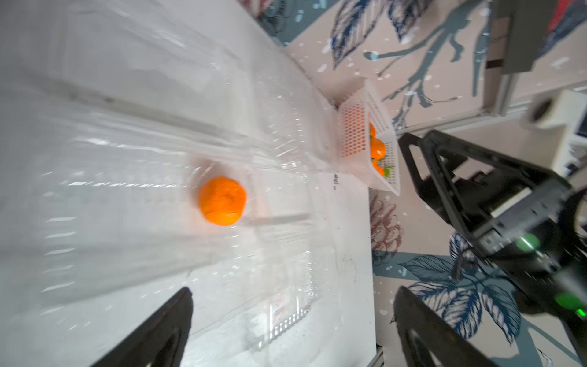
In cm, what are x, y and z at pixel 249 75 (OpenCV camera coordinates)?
(-7.7, -17.2, 36.4)

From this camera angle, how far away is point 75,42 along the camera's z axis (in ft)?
0.622

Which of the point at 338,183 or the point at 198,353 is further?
the point at 338,183

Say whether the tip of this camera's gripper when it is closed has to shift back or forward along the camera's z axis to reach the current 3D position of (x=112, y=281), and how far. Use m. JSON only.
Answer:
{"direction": "forward", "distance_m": 0.095}

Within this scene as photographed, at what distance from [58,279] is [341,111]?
65.6 cm

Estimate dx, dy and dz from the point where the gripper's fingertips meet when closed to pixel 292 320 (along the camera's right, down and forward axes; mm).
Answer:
(-1, 190, 280)

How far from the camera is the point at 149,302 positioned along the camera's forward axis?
0.690 ft

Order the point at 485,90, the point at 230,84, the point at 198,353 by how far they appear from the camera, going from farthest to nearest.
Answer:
the point at 485,90 > the point at 230,84 > the point at 198,353

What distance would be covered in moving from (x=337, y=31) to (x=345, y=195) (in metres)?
0.400

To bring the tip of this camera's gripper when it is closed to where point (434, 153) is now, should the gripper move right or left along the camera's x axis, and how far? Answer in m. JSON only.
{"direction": "right", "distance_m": 0.116}

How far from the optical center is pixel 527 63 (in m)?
0.318

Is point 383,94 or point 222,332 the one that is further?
point 383,94

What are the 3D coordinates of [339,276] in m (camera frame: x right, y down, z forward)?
(0.123, 0.238, 0.537)

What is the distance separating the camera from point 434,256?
68.0 cm

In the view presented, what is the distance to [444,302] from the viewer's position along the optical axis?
25.13 inches

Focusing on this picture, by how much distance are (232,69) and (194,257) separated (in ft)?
0.892

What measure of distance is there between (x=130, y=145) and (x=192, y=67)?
0.431ft

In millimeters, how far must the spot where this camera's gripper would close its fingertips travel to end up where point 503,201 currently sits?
168

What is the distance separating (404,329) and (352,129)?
553 mm

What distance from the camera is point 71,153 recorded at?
0.179 m

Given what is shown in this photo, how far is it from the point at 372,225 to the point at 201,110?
765 mm

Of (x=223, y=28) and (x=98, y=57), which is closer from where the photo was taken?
(x=98, y=57)

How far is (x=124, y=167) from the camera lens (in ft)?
0.681

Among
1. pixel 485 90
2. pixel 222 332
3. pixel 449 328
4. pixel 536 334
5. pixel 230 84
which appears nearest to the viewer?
pixel 449 328

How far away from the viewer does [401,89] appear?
63.3cm

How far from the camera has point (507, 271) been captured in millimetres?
197

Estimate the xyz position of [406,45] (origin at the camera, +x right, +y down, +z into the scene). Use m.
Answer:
(0.277, -0.302, 0.498)
